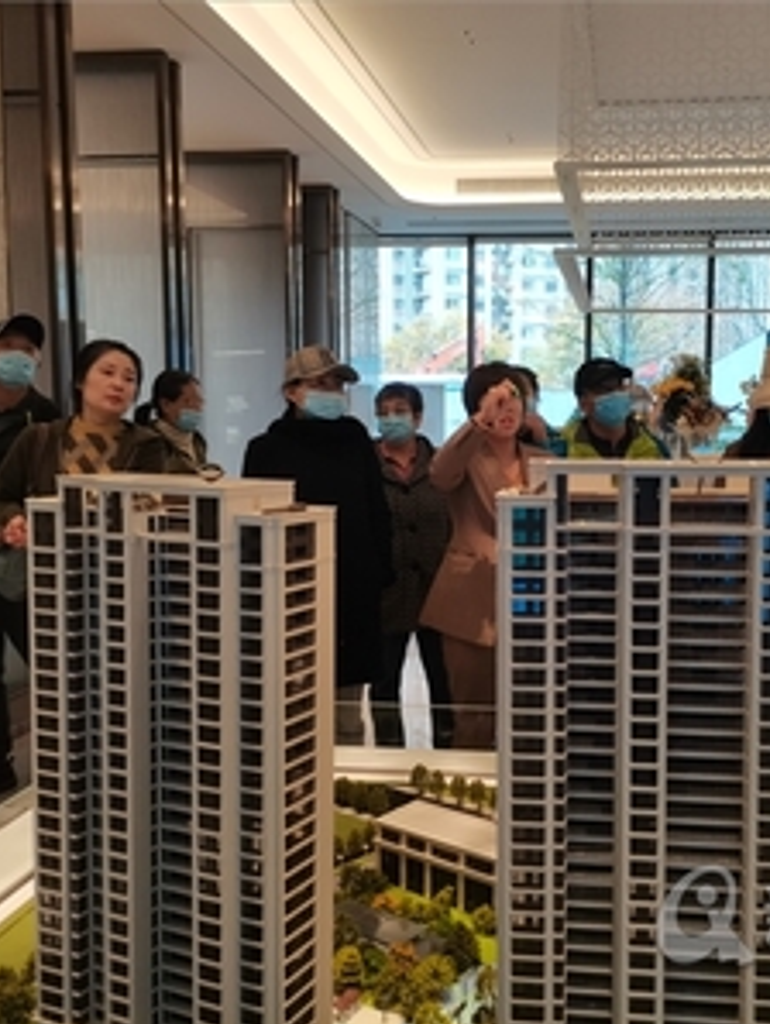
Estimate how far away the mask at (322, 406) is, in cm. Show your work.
Opposite edges: (303, 403), (347, 406)
True span ≈ 16.3 cm
Span in the image = √((347 - 303)² + (406 - 403)²) = 44 px
Focal length ≈ 1030 px
Depth = focal length × true span / span in the image = 1030 × 16.3 / 44 = 381.6 cm
